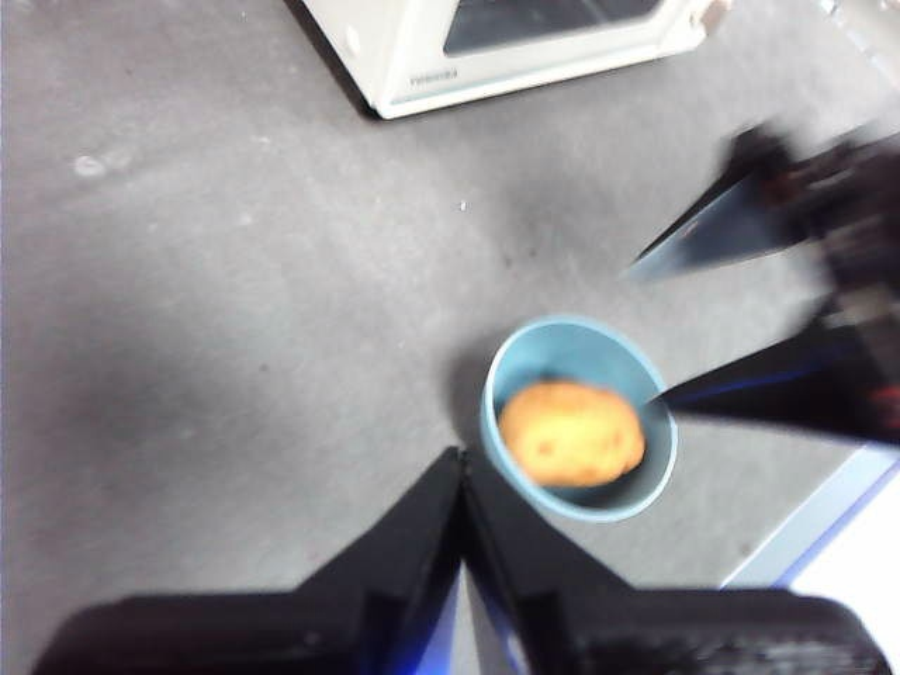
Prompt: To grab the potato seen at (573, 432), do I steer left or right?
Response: right

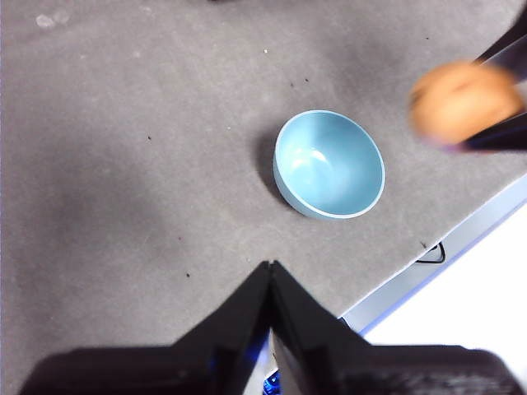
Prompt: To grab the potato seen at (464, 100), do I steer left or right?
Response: right

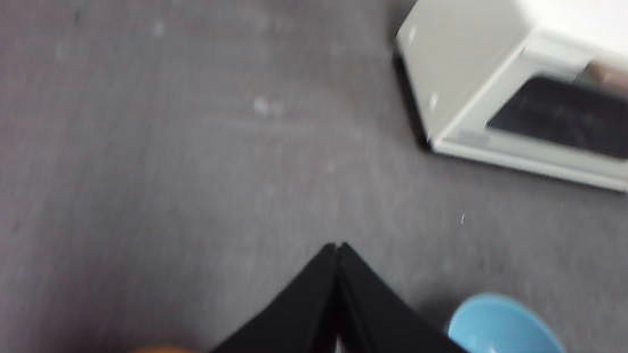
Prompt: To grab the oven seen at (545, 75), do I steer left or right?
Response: right

